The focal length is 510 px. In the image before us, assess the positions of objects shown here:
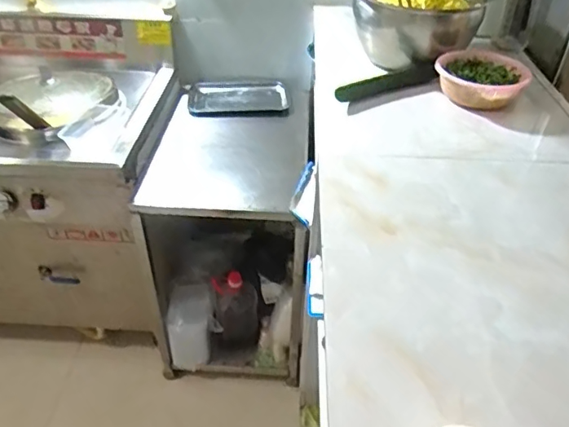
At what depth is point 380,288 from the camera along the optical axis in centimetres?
62.7

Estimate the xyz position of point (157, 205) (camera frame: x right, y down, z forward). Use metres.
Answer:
(-0.284, -0.017, 1.145)

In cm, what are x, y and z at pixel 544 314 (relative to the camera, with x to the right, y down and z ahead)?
(30.6, 11.9, 60.3)

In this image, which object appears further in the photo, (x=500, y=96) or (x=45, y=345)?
(x=45, y=345)

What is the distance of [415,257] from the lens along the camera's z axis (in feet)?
2.20

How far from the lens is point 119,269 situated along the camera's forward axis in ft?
4.30

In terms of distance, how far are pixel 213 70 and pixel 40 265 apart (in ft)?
2.66

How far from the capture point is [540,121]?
1.15 meters

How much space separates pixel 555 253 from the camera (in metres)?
0.69

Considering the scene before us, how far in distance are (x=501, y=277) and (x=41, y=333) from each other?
4.505ft

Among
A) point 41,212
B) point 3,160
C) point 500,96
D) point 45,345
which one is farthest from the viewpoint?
point 45,345

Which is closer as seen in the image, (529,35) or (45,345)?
(529,35)

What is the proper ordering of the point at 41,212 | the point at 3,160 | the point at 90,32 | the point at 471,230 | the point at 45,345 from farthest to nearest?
1. the point at 45,345
2. the point at 90,32
3. the point at 41,212
4. the point at 3,160
5. the point at 471,230

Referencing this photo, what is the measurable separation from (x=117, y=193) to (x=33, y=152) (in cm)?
20.2

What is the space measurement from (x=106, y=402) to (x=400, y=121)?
123.6 cm

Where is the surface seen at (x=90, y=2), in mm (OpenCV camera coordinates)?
(-618, -672, 1627)

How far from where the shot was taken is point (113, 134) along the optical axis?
1252mm

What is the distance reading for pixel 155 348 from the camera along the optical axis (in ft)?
5.12

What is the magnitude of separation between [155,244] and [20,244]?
0.33m

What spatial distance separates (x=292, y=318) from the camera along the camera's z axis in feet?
4.64

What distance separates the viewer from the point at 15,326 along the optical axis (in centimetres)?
150.5

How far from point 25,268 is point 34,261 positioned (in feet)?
0.12
